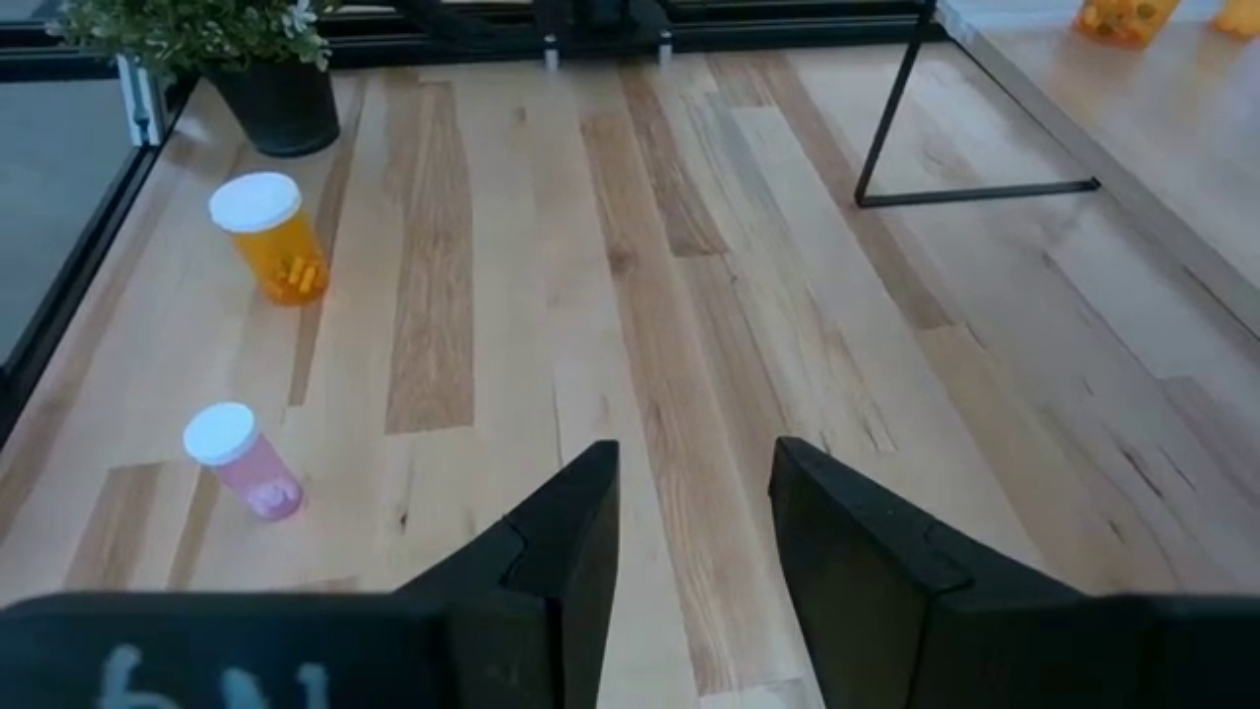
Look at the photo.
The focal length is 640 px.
Is the pink bottle at pixel <229, 446> too wide to fit in the gripper, which opens to 1.5 in? Write 1 for yes and 0 for no.
0

Image question: is the pink bottle at pixel <229, 446> up or down from the orange bottle at pixel <256, 203>?
Down

